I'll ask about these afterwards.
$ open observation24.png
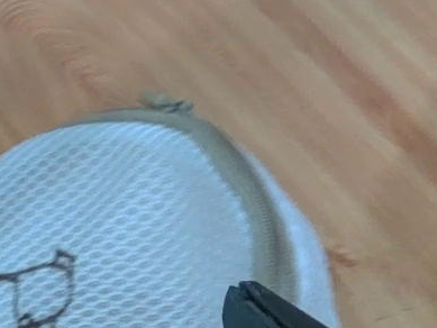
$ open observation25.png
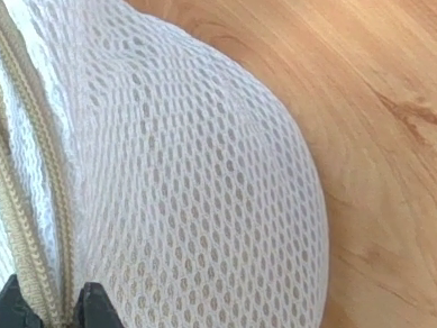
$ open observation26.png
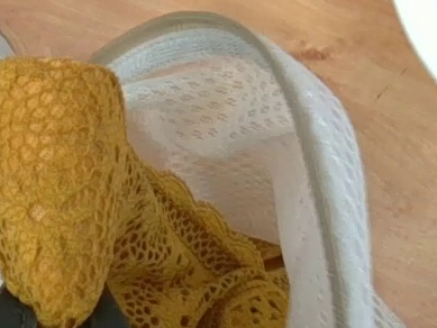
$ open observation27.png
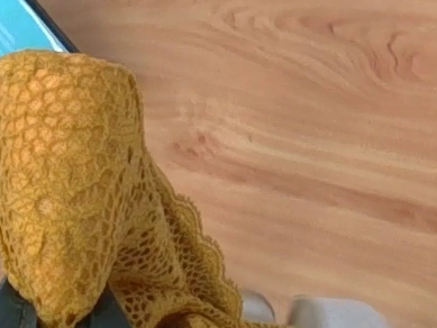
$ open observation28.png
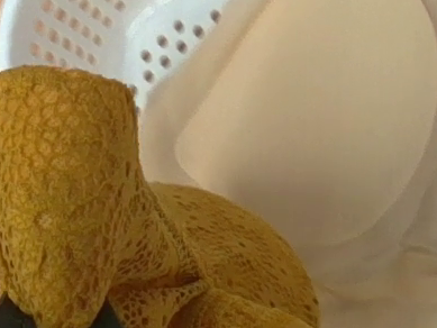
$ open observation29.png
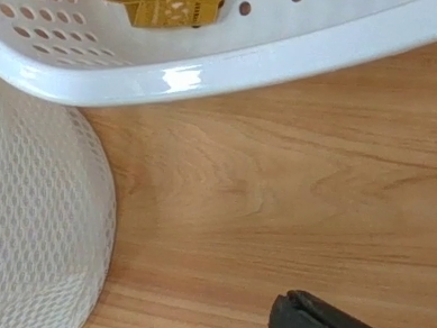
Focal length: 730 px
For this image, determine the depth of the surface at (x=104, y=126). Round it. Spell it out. thirteen inches
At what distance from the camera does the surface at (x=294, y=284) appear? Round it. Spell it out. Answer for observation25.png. nine inches
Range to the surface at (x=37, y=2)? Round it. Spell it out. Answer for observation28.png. fourteen inches
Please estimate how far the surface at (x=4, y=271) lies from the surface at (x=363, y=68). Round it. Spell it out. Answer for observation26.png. eight inches
